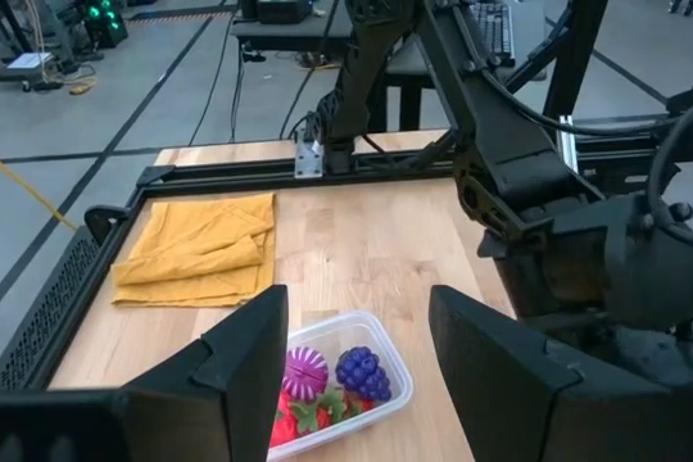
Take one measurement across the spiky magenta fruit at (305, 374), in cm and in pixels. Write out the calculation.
Actual size: about 5.4 cm
Opposite edges: (301, 401), (310, 348)
Size in the image = sqrt((310 - 301)^2 + (401 - 348)^2) = 54 px
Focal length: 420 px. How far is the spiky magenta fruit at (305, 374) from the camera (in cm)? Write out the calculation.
Distance = focal length * actual size / size in the image = 420 * 5.4 / 54 = 42.0 cm
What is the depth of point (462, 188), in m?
0.335
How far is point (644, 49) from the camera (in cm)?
335.5
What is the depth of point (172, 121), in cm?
307.3
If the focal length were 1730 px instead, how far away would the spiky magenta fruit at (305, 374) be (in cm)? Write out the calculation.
Distance = focal length * actual size / size in the image = 1730 * 5.4 / 54 = 173.0 cm
